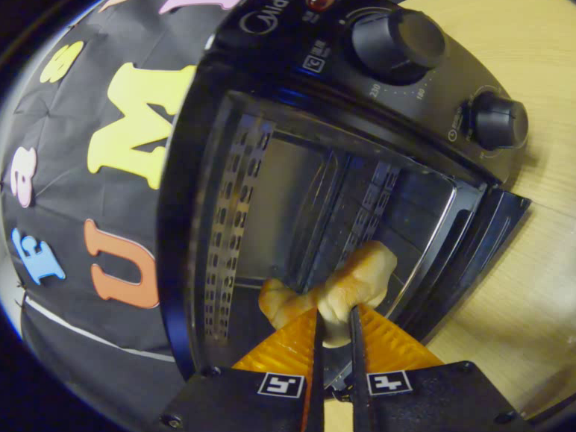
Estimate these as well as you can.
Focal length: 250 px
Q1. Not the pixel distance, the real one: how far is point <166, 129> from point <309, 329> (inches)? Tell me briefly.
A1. About 23.7in.

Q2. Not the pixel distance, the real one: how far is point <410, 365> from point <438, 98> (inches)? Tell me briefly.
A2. About 5.0in.

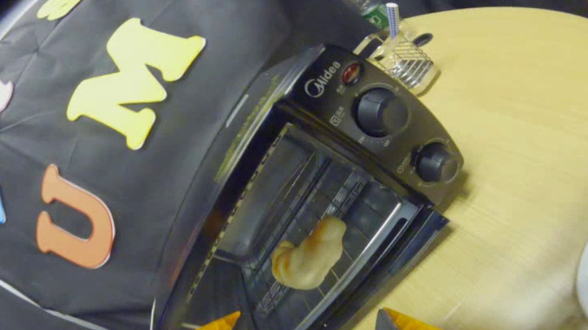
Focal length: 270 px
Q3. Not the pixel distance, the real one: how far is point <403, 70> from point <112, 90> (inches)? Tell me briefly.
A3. About 26.2in.

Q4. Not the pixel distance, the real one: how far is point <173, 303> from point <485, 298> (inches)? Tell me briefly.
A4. About 9.3in.

